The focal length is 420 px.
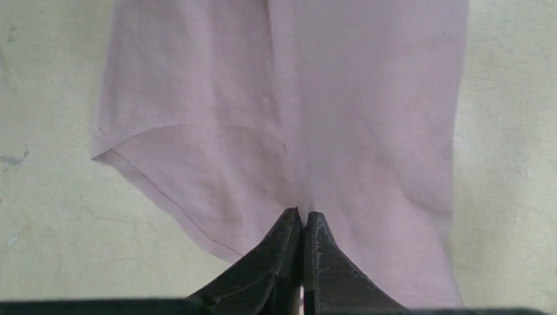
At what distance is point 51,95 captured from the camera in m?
0.238

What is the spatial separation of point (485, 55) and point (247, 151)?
0.472 ft

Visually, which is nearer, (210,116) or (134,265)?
(210,116)

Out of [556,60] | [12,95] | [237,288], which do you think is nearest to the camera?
[237,288]

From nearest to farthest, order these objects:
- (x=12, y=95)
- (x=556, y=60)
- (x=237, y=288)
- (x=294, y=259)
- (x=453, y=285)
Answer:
(x=237, y=288), (x=294, y=259), (x=556, y=60), (x=12, y=95), (x=453, y=285)

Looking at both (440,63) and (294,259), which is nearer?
(294,259)

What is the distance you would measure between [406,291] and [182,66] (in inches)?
7.59

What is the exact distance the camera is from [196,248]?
268mm

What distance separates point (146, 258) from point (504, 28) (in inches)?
9.94

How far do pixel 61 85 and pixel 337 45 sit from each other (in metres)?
0.150

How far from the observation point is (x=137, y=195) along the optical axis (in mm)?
257

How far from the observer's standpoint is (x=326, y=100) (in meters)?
0.225

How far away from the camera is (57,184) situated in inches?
10.14

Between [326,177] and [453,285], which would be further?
[453,285]

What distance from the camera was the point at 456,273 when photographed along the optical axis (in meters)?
0.267

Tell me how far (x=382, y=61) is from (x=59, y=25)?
0.554 ft

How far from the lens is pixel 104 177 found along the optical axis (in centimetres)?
25.4

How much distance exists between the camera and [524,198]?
24.5 centimetres

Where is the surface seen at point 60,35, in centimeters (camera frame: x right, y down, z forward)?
(-11.1, -6.3, 22.6)

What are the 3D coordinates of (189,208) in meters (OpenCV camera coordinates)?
(-0.053, 0.031, 0.258)

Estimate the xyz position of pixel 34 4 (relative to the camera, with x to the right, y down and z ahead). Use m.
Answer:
(-0.122, -0.077, 0.221)

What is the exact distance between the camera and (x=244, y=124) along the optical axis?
0.777 feet

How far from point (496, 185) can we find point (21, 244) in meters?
0.295
